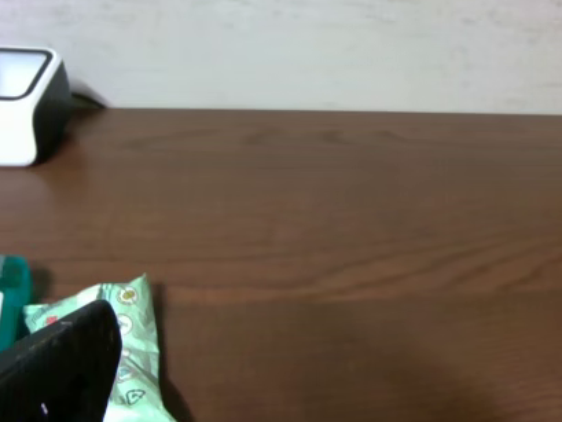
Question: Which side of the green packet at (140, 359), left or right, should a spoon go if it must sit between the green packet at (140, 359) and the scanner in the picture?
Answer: left

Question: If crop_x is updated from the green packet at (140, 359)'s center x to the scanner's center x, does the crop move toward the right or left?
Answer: left

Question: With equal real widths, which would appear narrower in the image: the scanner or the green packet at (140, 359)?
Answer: the scanner

